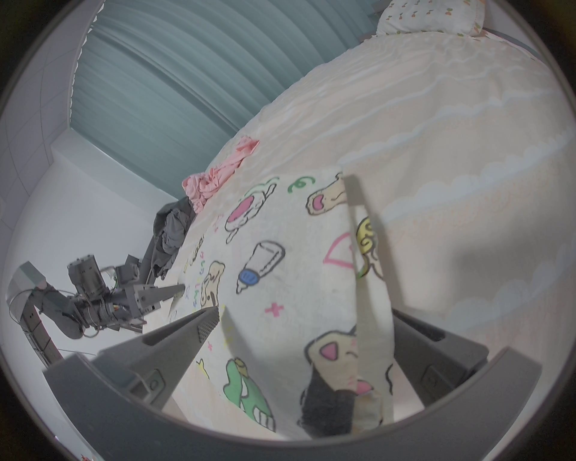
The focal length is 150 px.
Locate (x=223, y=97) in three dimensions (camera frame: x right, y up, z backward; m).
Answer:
(-0.555, 1.156, -1.035)

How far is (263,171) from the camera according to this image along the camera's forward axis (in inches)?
10.67

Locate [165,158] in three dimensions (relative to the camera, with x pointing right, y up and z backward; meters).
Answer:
(-1.512, 0.901, -1.507)

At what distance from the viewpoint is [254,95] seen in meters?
1.04

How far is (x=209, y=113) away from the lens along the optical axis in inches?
44.85

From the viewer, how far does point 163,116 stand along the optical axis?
3.546 feet

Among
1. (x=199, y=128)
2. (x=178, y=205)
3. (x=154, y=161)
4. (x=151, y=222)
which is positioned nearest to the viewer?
(x=178, y=205)

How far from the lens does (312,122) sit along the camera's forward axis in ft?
0.80

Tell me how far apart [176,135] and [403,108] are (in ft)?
6.51

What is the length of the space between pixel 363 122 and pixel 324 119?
8.5 centimetres

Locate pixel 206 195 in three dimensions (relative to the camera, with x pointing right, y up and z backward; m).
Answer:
(-0.290, 0.127, -0.508)

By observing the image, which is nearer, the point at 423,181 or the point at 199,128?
the point at 423,181

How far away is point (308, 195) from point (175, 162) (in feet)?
7.24

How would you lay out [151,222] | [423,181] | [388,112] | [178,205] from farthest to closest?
[151,222] → [178,205] → [388,112] → [423,181]

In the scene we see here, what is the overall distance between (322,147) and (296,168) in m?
0.05

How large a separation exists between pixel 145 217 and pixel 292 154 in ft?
8.37

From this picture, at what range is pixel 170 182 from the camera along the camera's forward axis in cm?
184.3

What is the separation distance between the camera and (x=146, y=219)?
1.75 metres

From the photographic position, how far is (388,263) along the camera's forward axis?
0.08m

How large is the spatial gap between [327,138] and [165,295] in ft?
1.09

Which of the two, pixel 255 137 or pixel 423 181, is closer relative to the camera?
pixel 423 181

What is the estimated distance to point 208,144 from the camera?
1.41 m

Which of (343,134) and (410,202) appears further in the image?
(343,134)
